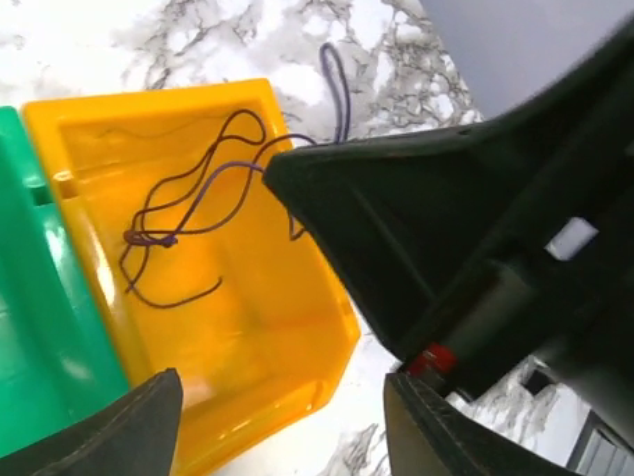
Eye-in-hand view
What distance lies between the orange bin near (264, 312) and the tips of the gripper? I need it in m.
=> 0.183 m
